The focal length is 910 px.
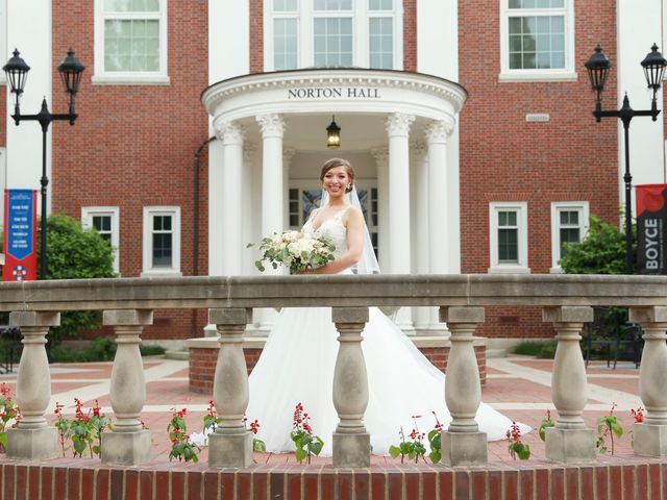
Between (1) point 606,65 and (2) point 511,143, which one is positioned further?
(2) point 511,143

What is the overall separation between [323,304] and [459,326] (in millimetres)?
800

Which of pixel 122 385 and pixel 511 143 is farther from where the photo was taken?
pixel 511 143

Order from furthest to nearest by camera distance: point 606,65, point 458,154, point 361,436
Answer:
point 458,154, point 606,65, point 361,436

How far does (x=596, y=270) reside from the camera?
21.2m

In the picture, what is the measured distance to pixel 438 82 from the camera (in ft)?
62.2

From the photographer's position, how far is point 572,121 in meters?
23.7

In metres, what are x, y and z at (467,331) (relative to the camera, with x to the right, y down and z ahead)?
(0.78, 0.48, 5.33)

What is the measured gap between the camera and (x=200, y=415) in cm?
1031

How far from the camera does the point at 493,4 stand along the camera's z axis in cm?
2386

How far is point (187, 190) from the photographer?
23.8 metres

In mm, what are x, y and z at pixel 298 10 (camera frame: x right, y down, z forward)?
(-906, -6210, 23719)

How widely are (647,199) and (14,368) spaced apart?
1387 centimetres

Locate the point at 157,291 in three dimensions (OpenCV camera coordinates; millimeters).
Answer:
(-1044, 245, 5434)

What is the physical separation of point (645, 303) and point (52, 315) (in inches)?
146

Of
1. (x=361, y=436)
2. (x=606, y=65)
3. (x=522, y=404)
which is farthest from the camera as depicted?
(x=606, y=65)

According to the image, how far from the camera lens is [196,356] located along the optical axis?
1345 centimetres

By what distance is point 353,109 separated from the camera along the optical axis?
1845 cm

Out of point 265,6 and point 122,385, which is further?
point 265,6

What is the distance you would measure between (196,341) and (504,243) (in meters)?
12.2

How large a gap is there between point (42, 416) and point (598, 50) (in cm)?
1545

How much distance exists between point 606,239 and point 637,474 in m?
16.8

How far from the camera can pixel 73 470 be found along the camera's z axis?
5402mm
